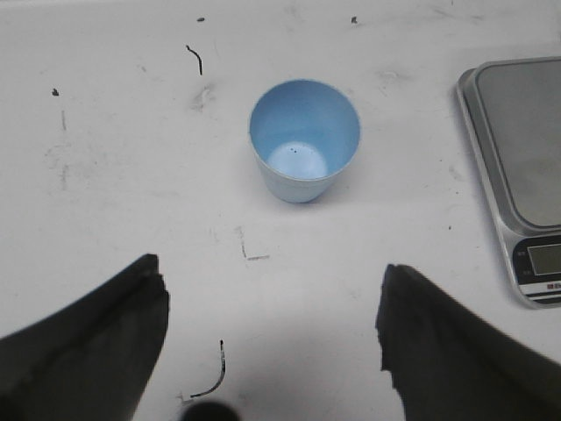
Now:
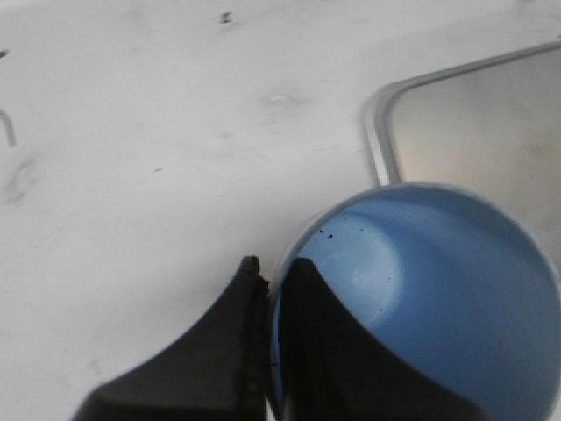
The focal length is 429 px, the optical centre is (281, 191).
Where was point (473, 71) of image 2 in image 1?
[538, 62]
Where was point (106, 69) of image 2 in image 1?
[273, 38]
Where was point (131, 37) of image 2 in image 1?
[292, 21]
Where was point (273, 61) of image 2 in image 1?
[389, 50]
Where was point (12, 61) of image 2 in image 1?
[211, 23]
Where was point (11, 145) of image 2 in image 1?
[200, 74]
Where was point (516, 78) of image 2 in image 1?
out of view
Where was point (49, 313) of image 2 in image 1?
[207, 186]
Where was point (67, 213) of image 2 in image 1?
[231, 123]
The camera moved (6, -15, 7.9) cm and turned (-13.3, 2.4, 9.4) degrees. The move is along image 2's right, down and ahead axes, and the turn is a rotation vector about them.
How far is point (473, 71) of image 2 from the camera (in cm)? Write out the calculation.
In image 1: (538, 62)
Lens distortion: small
Without the rotation = (538, 62) rotated by (13.3, -2.4, -9.4) degrees = (507, -97)
Disparity in y = -97 - 71 = -168 px
Pixels from centre = -97 - 191 = -288 px
Depth = (focal length * move down - pixels from centre * move ahead) / disparity = (429 * (-15) - (-288) * 7.9) / (-168) = (-6435 - (-2275.2)) / (-168) = -4159.8 / (-168) = 24.8 cm
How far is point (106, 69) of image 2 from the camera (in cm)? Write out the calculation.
In image 1: (273, 38)
Lens distortion: small
Without the rotation = (273, 38) rotated by (13.3, -2.4, -9.4) degrees = (216, -82)
Disparity in y = -82 - 69 = -151 px
Pixels from centre = -82 - 191 = -273 px
Depth = (focal length * move down - pixels from centre * move ahead) / disparity = (429 * (-15) - (-273) * 7.9) / (-151) = (-6435 - (-2156.7)) / (-151) = -4278.3 / (-151) = 28.3 cm
